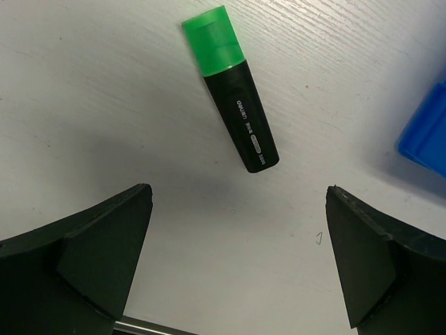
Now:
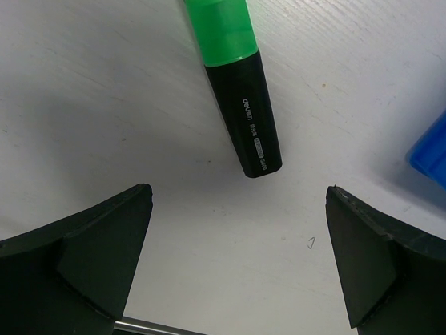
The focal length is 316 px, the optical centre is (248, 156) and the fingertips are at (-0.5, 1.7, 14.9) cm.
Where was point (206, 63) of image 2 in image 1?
[204, 74]
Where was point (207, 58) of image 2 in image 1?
[204, 70]
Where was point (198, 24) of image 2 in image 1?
[194, 43]
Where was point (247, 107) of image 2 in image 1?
[241, 107]
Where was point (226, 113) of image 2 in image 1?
[224, 114]
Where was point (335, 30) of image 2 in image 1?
[309, 39]
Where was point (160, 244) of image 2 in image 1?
[176, 245]
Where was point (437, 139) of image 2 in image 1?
[419, 126]
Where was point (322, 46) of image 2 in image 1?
[300, 54]
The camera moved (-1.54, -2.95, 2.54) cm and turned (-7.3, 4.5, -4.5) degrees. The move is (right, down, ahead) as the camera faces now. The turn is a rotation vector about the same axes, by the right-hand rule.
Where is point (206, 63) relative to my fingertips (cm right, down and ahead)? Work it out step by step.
In image 1: (204, 74)
Lens distortion: small
Without the rotation = (204, 74) rotated by (7.3, -4.5, 4.5) degrees = (184, 23)
Shift in y = 23 − 63 = -40 px
Pixels from centre = 23 − 156 = -133 px
Depth = (focal length × move down − pixels from centre × move ahead) / shift = (316 × (-2.95) − (-133) × 2.54) / (-40) = (-932.2 − (-337.82)) / (-40) = -594.38 / (-40) = 14.9 cm
Right of the camera = (x − centre x) × depth / focal length = (206 − 248) × 14.9 / 316 = -2.0 cm
Down from the camera = (y − centre y) × depth / focal length = (63 − 156) × 14.9 / 316 = -4.4 cm
Offset = (right, down, depth) − fingertips = (-2.0, -4.4, 14.9) − (-0.5, 1.7, 14.9) = (-1.5, -6.1, 0.0) cm
Between the fingers? no
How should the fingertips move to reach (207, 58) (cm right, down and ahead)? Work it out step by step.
In image 1: (204, 70)
Lens distortion: small
Without the rotation = (204, 70) rotated by (7.3, -4.5, 4.5) degrees = (185, 19)
Shift in y = 19 − 58 = -39 px
Pixels from centre = 19 − 156 = -137 px
Depth = (focal length × move down − pixels from centre × move ahead) / shift = (316 × (-2.95) − (-137) × 2.54) / (-39) = (-932.2 − (-347.98)) / (-39) = -584.22 / (-39) = 15.0 cm
Right of the camera = (x − centre x) × depth / focal length = (207 − 248) × 15.0 / 316 = -1.9 cm
Down from the camera = (y − centre y) × depth / focal length = (58 − 156) × 15.0 / 316 = -4.7 cm
Offset = (right, down, depth) − fingertips = (-1.9, -4.7, 15.0) − (-0.5, 1.7, 14.9) = (-1.4, -6.4, 0.1) cm
Between the fingers? no
